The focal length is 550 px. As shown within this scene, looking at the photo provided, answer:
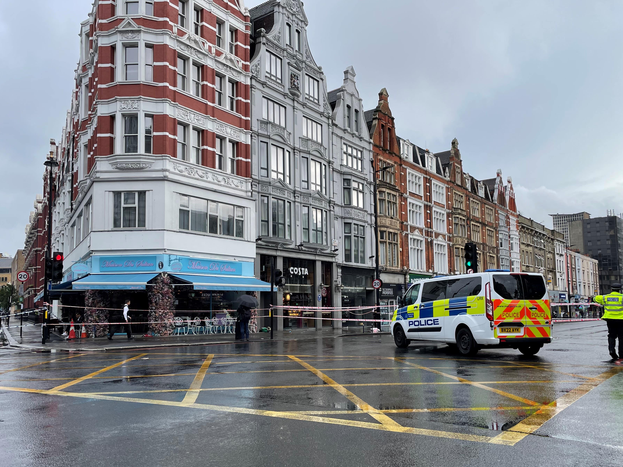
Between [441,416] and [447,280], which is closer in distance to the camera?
[441,416]

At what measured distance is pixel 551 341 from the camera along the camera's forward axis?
14.0m

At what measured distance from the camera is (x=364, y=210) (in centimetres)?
4113

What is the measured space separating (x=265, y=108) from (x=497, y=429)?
29251 millimetres

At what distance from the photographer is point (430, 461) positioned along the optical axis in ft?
16.0

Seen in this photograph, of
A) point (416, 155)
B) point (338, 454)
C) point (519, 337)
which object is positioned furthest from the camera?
point (416, 155)

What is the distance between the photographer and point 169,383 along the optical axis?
31.8 ft

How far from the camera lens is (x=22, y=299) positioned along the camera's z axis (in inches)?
1484

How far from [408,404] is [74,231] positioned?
3242 centimetres

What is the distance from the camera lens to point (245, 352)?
16.7 meters

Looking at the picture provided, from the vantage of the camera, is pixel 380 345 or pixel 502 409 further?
pixel 380 345

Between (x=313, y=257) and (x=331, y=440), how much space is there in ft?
97.1

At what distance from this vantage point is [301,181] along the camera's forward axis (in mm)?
35140

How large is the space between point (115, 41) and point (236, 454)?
84.6 feet

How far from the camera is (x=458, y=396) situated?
8.05 m

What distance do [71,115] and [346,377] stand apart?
4644 cm

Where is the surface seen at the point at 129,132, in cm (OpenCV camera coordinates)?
(-857, -479, 2633)

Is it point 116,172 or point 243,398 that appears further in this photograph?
point 116,172

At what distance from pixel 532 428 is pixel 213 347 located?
14.9 metres

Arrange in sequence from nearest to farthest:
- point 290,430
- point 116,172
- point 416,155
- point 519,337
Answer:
1. point 290,430
2. point 519,337
3. point 116,172
4. point 416,155

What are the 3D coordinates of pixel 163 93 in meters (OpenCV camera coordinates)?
(-7.09, -6.73, 26.71)

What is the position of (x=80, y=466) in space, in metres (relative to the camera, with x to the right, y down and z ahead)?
(-2.03, 2.05, 4.92)

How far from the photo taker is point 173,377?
10.6m
